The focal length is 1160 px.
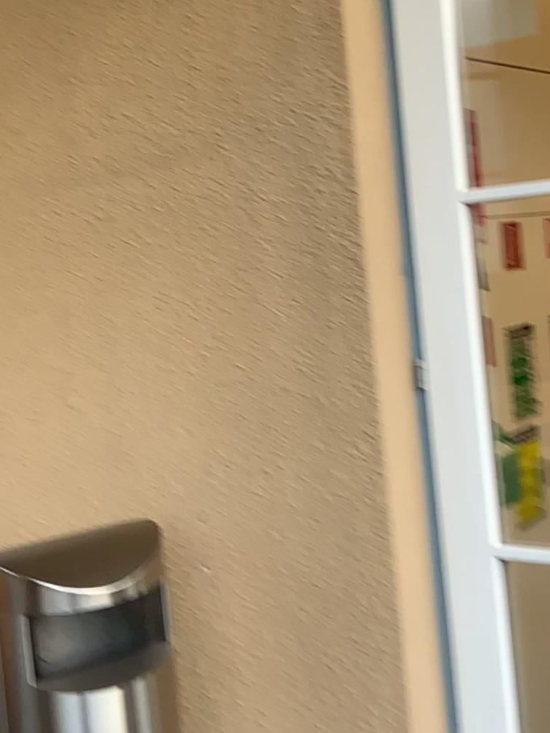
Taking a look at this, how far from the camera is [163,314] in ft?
9.39

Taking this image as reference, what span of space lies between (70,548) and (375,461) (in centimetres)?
68

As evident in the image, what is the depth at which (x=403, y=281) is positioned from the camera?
2561 millimetres

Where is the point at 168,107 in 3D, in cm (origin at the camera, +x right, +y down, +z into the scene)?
(-26, -63, 276)

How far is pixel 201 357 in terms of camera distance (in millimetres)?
2814

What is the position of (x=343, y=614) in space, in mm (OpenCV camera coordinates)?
(153, 555, 2676)

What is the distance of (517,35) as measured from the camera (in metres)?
3.66

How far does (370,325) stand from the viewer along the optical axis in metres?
2.55

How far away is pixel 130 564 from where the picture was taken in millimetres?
2485

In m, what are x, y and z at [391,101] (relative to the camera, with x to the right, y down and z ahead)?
(0.26, -0.59, 2.54)

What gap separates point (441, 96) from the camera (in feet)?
8.22

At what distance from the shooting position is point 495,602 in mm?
2748

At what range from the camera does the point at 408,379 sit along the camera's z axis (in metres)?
2.60
